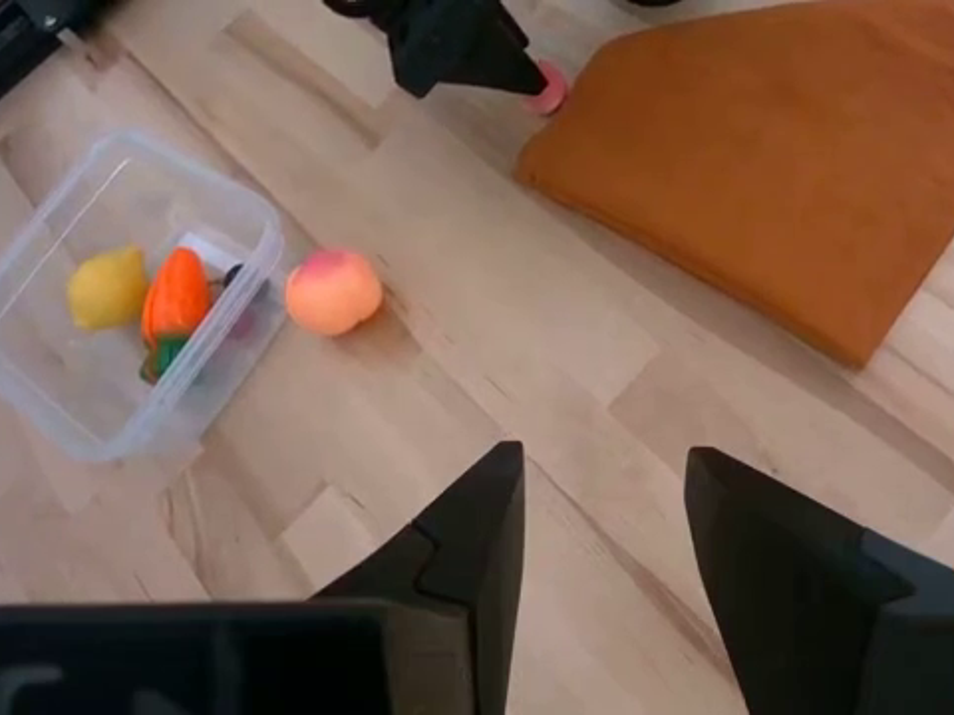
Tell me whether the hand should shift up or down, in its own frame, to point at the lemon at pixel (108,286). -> Down.
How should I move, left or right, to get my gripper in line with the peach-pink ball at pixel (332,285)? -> Left.
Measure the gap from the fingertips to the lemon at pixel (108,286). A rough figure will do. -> 41 cm.
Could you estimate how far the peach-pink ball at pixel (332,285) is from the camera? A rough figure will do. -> 36 cm.
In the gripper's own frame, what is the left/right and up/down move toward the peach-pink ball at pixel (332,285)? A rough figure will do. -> Left by 13 cm; down by 3 cm.
